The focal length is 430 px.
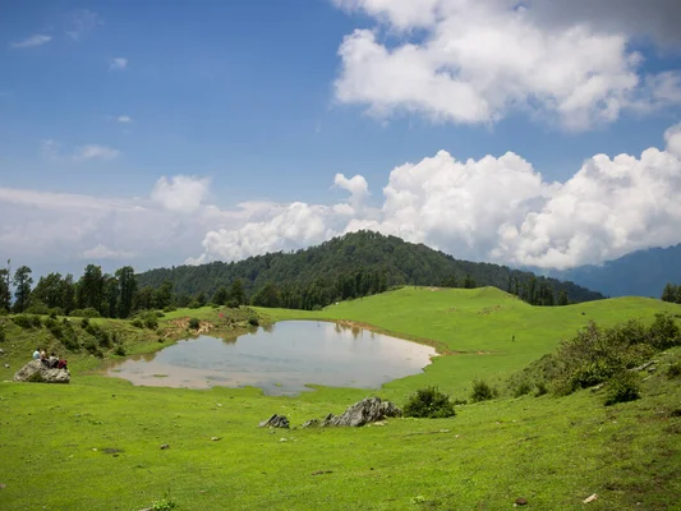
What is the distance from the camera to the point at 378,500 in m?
14.0

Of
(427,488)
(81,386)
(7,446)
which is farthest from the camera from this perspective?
(81,386)

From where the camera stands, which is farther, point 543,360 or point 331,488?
point 543,360

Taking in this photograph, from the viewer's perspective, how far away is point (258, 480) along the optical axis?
1746 centimetres

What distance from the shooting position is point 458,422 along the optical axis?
26465 mm

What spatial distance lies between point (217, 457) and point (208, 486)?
13.5 feet

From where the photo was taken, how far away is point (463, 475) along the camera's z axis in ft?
49.0

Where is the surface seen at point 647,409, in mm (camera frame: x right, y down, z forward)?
(11820, 5960, 17130)

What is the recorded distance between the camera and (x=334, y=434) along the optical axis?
24.8 m

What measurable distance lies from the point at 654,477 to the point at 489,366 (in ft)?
191

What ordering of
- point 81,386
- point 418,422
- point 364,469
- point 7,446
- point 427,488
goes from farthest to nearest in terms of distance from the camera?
1. point 81,386
2. point 418,422
3. point 7,446
4. point 364,469
5. point 427,488

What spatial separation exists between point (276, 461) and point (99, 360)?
52.1 m

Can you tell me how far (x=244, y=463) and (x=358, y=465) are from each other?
18.0 feet

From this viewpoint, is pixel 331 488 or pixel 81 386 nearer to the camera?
pixel 331 488

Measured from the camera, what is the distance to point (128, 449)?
2257cm

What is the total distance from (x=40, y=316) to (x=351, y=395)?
4959 centimetres

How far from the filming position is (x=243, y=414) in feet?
106

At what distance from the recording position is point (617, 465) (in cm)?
1276

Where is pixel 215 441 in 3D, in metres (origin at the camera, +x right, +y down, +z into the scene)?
(-7.10, 10.53, 24.31)

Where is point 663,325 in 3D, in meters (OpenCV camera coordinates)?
(24.39, 5.29, 33.57)

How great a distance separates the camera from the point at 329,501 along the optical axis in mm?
14480

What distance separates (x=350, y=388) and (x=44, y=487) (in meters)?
39.5

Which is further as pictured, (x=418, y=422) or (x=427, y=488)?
(x=418, y=422)
